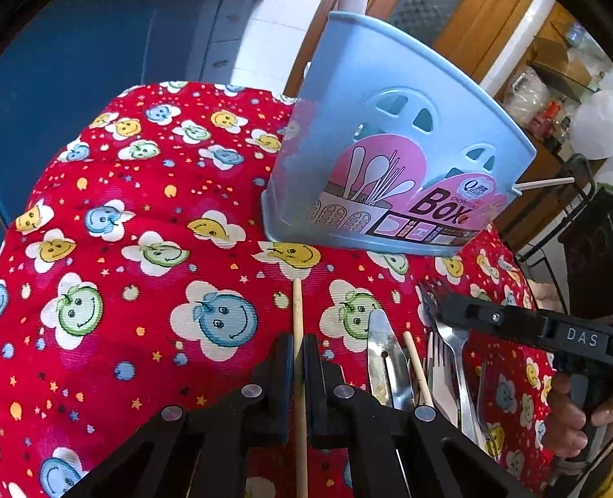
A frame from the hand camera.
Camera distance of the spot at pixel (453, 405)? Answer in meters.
about 0.126 metres
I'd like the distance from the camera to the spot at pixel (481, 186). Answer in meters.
about 0.135 metres
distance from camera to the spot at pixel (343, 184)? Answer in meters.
about 0.130 metres
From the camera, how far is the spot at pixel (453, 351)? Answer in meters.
about 0.152 metres
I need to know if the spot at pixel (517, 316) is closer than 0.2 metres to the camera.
yep
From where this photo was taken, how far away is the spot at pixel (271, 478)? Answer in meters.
about 0.078 metres
